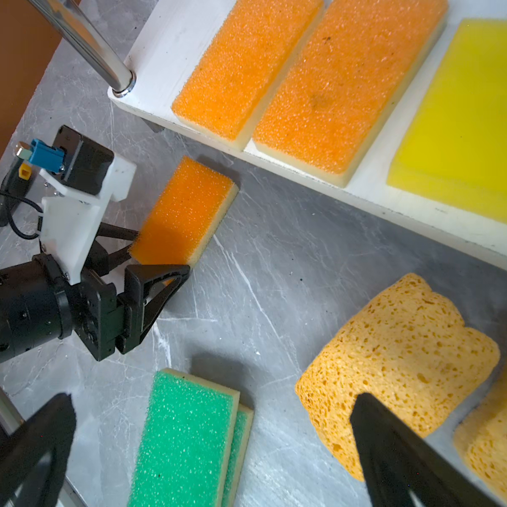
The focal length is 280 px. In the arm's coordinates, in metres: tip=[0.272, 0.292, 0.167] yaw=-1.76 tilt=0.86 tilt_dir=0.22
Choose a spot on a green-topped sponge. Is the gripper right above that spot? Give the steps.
Green-topped sponge: at (179, 476)
Where the gripper would land: (294, 367)
Gap right in the image: about -0.079 m
Gap up in the image: about -0.067 m
Image right, in the arm's axes = (cos(yaw), sin(yaw)) = (cos(-1.76), sin(-1.76)) = (-0.188, -0.982)
Image up, in the arm's axes = (-sin(yaw), cos(yaw)) = (0.982, -0.188)
Move = gap right * image right + gap up * image up = -0.079 * (-0.188, -0.982) + (-0.067) * (0.982, -0.188) = (-0.051, 0.090) m
Goal = tip + move = (0.272, 0.292) + (-0.051, 0.090) = (0.221, 0.382) m
Length of the move = sqrt((-0.051)^2 + 0.090^2) = 0.103 m
Lined up (within 0.02 m)? 0.103 >= 0.02, so no
